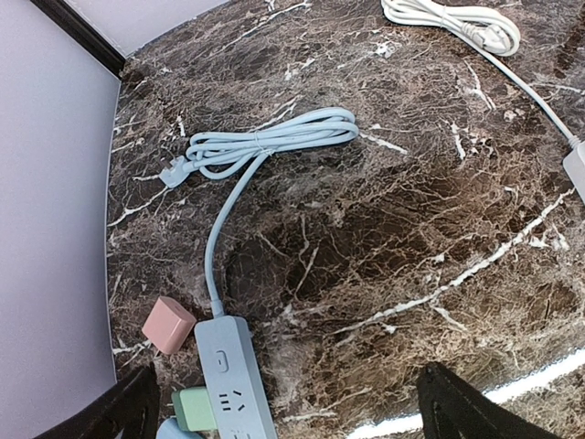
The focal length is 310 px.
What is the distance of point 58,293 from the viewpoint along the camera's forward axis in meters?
0.316

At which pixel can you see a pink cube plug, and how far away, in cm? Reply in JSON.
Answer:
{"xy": [169, 324], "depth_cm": 27.0}

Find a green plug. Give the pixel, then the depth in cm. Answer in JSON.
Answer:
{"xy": [194, 408], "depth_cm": 24.0}

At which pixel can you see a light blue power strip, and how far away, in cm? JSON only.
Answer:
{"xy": [236, 379], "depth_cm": 23.6}

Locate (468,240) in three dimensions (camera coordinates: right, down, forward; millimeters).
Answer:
(156, 17, 235)

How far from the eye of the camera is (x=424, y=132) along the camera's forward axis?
273 millimetres

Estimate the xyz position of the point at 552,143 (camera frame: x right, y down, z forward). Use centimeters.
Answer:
(26.7, -7.7, 22.6)

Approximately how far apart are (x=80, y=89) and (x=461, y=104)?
1.849 feet

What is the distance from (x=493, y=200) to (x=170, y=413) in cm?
37.8

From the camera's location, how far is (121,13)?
1.416 feet

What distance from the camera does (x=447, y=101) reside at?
27.4 centimetres

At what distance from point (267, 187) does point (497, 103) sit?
0.844 feet

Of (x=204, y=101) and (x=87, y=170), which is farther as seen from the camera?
(x=87, y=170)

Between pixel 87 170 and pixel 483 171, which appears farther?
pixel 87 170

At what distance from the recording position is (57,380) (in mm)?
268

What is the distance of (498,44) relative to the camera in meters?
0.243

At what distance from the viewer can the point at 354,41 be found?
13.02 inches

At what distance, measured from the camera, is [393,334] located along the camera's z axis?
0.234 m

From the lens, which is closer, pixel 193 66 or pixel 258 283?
pixel 258 283

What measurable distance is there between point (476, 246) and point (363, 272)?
0.335 ft
